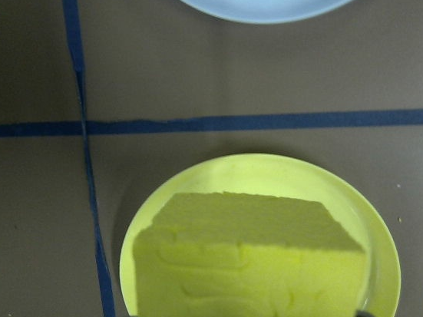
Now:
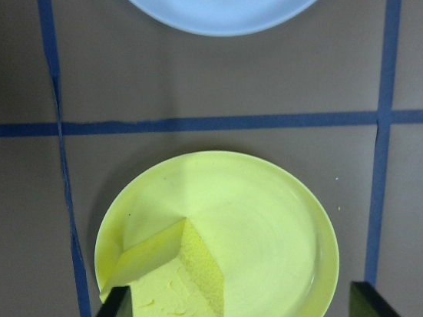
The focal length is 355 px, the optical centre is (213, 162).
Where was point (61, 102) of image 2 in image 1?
[85, 98]
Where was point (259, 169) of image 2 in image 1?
[306, 174]
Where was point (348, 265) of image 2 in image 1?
[408, 287]
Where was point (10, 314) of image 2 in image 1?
out of view
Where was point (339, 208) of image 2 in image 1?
[400, 221]
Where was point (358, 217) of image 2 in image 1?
[422, 232]
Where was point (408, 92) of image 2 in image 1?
out of view
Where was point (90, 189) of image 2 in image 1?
[117, 194]
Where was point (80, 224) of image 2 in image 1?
[105, 231]
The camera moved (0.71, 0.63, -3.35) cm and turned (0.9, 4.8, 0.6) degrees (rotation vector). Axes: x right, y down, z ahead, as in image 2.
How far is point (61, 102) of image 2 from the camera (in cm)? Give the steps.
Same point in image 1: (85, 98)
Lens distortion: small
Corrected for the turn = (85, 98) rotated by (-0.9, -4.8, -0.6) degrees = (50, 103)
Shift in x = 50 - 61 = -11 px
Pixels from centre = 50 - 213 = -163 px
Depth = (focal length · move right - pixels from centre · move ahead) / shift = (355 · 0.71 - (-163) · (-3.35)) / (-11) = (252.05 - 546.05) / (-11) = -294 / (-11) = 26.7 cm
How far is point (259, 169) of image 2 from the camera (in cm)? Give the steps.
Same point in image 1: (306, 174)
Lens distortion: small
Corrected for the turn = (306, 174) rotated by (-0.9, -4.8, -0.6) degrees = (275, 179)
Shift in x = 275 - 259 = 16 px
Pixels from centre = 275 - 213 = 62 px
Depth = (focal length · move right - pixels from centre · move ahead) / shift = (355 · 0.71 - 62 · (-3.35)) / 16 = (252.05 - (-207.7)) / 16 = 459.75 / 16 = 28.7 cm
